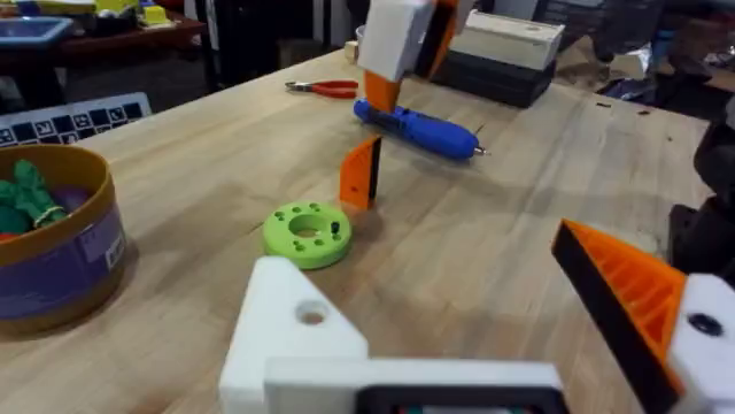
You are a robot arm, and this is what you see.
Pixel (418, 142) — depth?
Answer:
Roughly 60.3 cm from the viewpoint.
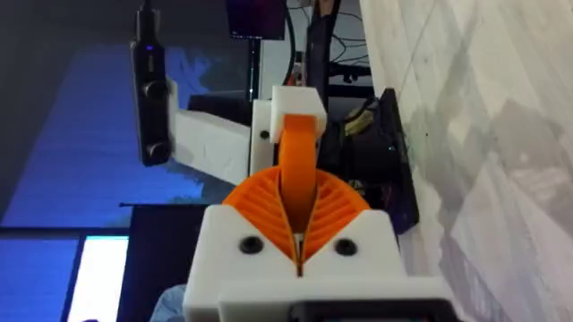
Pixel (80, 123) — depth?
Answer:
Roughly 231.3 cm from the viewpoint.
